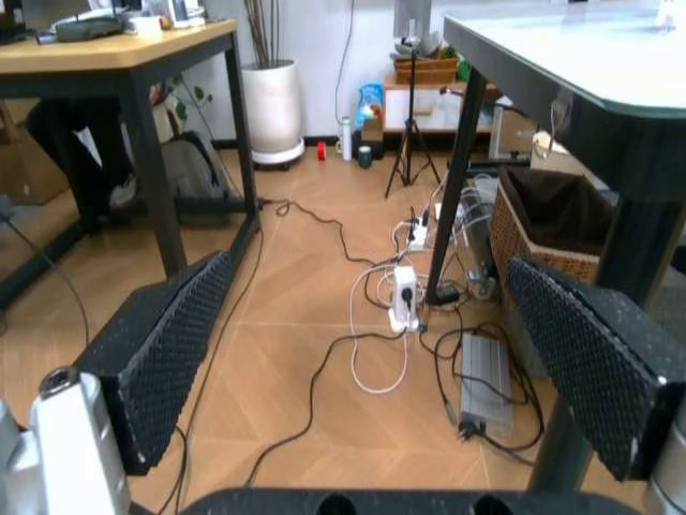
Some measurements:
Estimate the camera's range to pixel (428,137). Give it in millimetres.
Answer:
2438 millimetres
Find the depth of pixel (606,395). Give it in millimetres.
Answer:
80 millimetres
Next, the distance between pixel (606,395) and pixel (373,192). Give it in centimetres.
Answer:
197.1 centimetres
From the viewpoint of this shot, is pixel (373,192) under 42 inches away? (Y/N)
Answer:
N
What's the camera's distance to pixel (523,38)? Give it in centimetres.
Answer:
44.2 centimetres
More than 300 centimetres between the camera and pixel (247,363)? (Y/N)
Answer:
N
